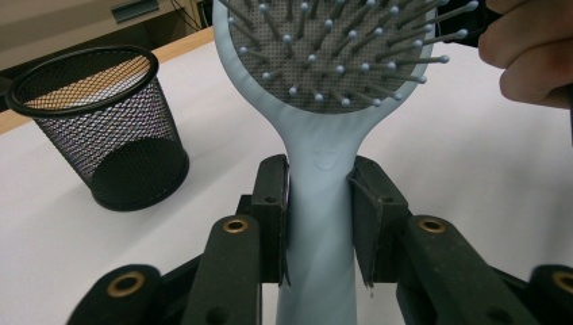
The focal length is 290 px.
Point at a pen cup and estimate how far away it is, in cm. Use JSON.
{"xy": [79, 90], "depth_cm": 21.2}
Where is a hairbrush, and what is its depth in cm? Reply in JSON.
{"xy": [325, 58], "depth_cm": 8.1}
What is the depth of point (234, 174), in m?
0.26
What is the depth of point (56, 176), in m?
0.26
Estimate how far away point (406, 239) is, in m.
0.07
